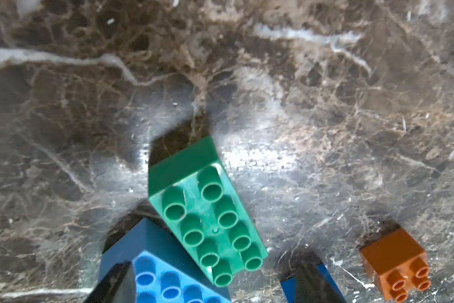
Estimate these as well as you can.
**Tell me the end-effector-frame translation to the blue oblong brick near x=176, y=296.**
Left 17 millimeters / down 35 millimeters / forward 16 millimeters

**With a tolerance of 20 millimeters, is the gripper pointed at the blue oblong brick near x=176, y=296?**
Nope

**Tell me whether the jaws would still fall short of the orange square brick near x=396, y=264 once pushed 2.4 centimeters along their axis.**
Yep

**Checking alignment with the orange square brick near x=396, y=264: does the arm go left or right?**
Right

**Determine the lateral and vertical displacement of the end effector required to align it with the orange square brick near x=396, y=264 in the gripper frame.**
Right 114 millimeters / down 59 millimeters

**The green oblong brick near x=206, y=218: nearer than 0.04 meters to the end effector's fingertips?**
Yep

